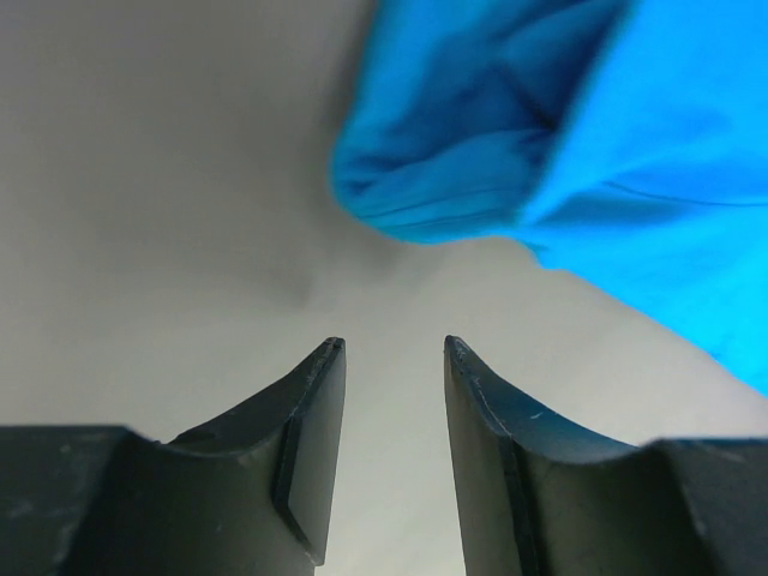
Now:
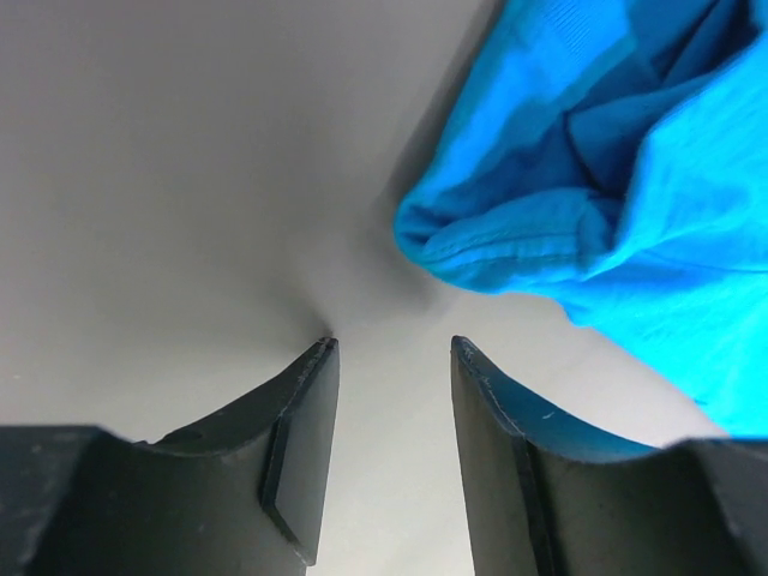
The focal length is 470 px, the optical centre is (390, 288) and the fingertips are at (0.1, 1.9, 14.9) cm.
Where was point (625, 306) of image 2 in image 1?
[599, 245]
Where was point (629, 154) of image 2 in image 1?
[567, 74]
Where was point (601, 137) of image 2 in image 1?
[537, 59]
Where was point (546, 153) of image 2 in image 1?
[483, 80]
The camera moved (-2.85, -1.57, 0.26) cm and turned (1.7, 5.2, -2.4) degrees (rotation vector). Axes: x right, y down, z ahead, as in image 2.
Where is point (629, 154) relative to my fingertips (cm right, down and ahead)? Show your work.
Match in image 1: (567, 74)
Lens distortion: small
With the camera's turn undone = (567, 74) rotated by (-1.7, -5.2, 2.4) degrees = (526, 103)
Shift in x = 526 - 629 = -103 px
Pixels from centre = 526 - 390 = 136 px
Depth = (focal length × move right - pixels from centre × move ahead) / shift = (470 × (-2.85) - 136 × 0.26) / (-103) = (-1339.5 - 35.36) / (-103) = -1374.86 / (-103) = 13.3 cm
Right of the camera = (x - centre x) × depth / focal length = (629 - 390) × 13.3 / 470 = 6.8 cm
Down from the camera = (y - centre y) × depth / focal length = (154 - 288) × 13.3 / 470 = -3.8 cm
From the fingertips = (right, down, depth) - fingertips = (6.8, -3.8, 13.3) - (0.1, 1.9, 14.9) = (6.7, -5.7, -1.6) cm
Would the fingertips close on that exact spot? no
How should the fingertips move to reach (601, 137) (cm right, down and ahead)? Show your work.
Match in image 1: (537, 59)
Lens distortion: small
With the camera's turn undone = (537, 59) rotated by (-1.7, -5.2, 2.4) degrees = (498, 87)
Shift in x = 498 - 601 = -103 px
Pixels from centre = 498 - 390 = 108 px
Depth = (focal length × move right - pixels from centre × move ahead) / shift = (470 × (-2.85) - 108 × 0.26) / (-103) = (-1339.5 - 28.08) / (-103) = -1367.58 / (-103) = 13.3 cm
Right of the camera = (x - centre x) × depth / focal length = (601 - 390) × 13.3 / 470 = 6.0 cm
Down from the camera = (y - centre y) × depth / focal length = (137 - 288) × 13.3 / 470 = -4.3 cm
From the fingertips = (right, down, depth) - fingertips = (6.0, -4.3, 13.3) - (0.1, 1.9, 14.9) = (5.9, -6.2, -1.6) cm
Would the fingertips close on that exact spot? no
